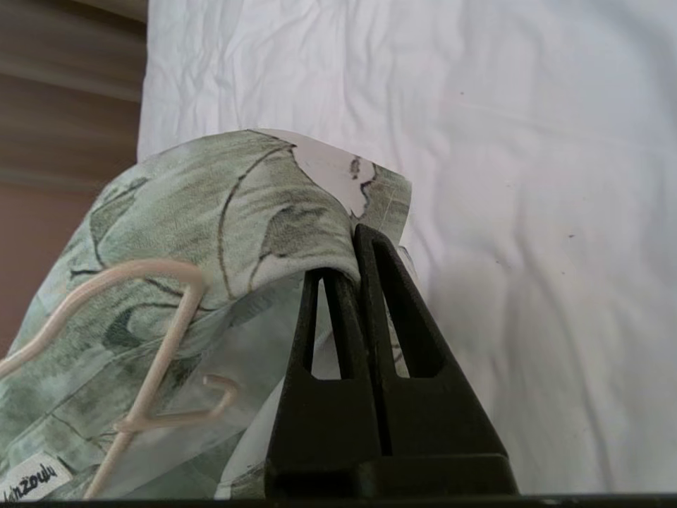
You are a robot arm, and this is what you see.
depth reading for the point at [63, 202] (mm) = 1409
the point at [596, 189] distance from lens (mm) = 223
nearer of the point at [661, 25] and the point at [337, 115] = point at [661, 25]
distance camera to the point at [572, 94] (mm) = 235
